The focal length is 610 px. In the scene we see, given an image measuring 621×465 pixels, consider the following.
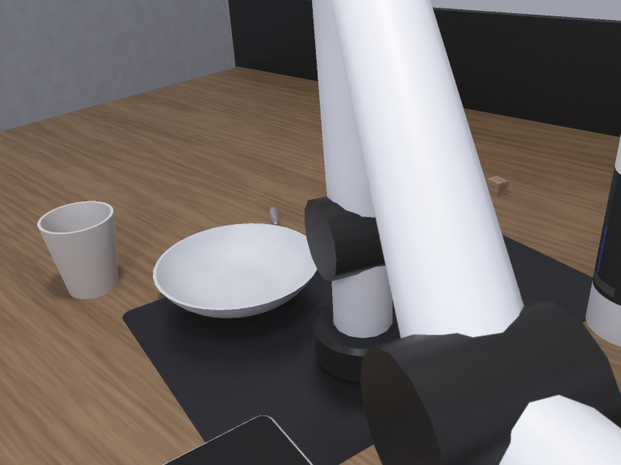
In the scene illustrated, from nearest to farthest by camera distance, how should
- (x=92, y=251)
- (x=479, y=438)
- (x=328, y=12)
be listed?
1. (x=479, y=438)
2. (x=328, y=12)
3. (x=92, y=251)

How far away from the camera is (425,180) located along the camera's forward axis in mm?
249

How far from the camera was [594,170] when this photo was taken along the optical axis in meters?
0.86

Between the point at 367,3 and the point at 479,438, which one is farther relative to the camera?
the point at 367,3

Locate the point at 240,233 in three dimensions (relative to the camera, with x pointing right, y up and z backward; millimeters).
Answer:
(-79, -1, -688)

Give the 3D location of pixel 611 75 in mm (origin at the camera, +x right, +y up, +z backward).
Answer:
(463, 242, -943)

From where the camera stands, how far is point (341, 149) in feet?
1.42

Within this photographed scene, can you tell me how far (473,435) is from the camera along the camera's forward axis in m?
0.20

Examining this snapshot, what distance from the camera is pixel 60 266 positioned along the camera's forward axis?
620 mm

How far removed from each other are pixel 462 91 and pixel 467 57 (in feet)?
0.21

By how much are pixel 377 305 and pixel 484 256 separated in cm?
26.0

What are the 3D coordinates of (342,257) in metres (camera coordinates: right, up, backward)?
(0.023, -0.018, -0.447)

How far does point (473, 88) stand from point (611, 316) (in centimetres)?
67.9

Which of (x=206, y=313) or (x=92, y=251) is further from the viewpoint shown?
(x=92, y=251)

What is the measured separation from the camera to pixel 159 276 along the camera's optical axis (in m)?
0.61

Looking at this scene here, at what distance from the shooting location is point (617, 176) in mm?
487

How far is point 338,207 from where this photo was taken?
45.3cm

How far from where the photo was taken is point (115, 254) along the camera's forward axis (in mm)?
645

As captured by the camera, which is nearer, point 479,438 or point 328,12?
point 479,438

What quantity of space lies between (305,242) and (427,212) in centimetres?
41.1

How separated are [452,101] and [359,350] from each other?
0.27 m

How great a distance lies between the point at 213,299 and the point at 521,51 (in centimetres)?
71.3

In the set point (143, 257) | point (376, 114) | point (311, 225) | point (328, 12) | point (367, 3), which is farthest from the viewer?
point (143, 257)
